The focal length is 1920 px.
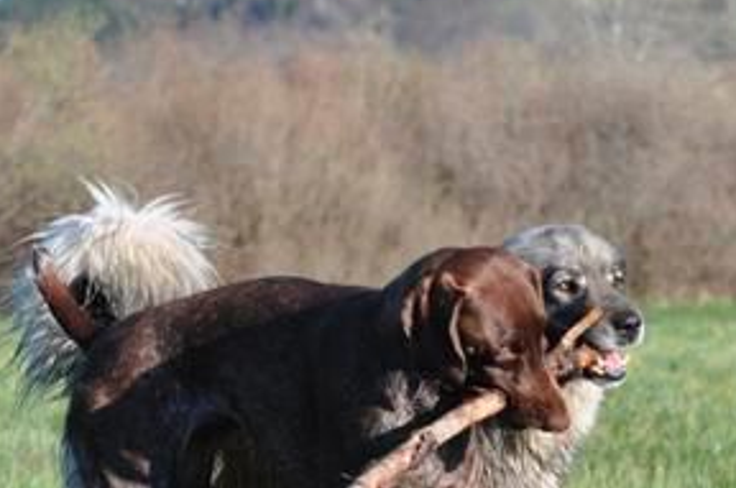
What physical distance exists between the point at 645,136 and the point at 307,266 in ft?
29.6

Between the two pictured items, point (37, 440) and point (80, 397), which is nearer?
point (80, 397)

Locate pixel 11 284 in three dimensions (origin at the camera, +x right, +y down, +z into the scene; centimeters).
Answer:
(-129, 15, 703)

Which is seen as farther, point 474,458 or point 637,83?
point 637,83

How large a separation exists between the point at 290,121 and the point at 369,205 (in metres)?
2.50

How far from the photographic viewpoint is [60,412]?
14.6m

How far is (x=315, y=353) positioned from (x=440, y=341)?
0.50 meters

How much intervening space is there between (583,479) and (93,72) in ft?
92.4

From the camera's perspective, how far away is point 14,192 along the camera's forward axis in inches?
1351

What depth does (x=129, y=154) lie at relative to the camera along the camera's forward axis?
37465 mm

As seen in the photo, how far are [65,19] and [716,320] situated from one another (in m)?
15.0

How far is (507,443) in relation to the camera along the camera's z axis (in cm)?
691

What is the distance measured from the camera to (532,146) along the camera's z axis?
41.2 m

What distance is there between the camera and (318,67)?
41684mm

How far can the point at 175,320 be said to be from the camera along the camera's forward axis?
19.8 ft

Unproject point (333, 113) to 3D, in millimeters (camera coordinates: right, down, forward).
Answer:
(-704, -2679, 39763)

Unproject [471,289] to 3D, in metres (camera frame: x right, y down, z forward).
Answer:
(0.29, 0.13, 5.35)

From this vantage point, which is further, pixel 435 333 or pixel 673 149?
pixel 673 149

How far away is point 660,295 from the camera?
1537 inches

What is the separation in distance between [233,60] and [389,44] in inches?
206

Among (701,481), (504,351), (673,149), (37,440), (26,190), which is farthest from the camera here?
(673,149)

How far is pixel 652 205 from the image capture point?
40.1 m

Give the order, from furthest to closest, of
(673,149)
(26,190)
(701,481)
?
1. (673,149)
2. (26,190)
3. (701,481)
